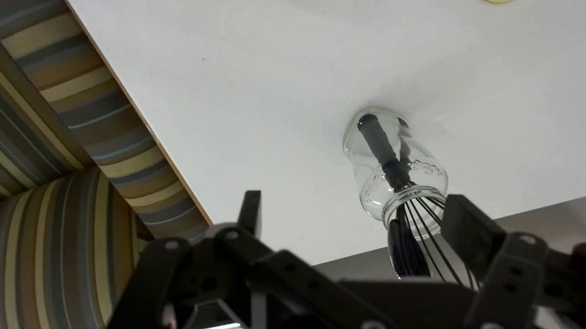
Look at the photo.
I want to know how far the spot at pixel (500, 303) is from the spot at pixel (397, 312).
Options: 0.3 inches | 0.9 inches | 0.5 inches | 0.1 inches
0.9 inches
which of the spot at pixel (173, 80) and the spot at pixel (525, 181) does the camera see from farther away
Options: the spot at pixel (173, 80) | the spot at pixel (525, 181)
the spot at pixel (525, 181)
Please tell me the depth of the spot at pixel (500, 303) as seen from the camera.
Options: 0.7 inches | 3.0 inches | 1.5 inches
3.0 inches
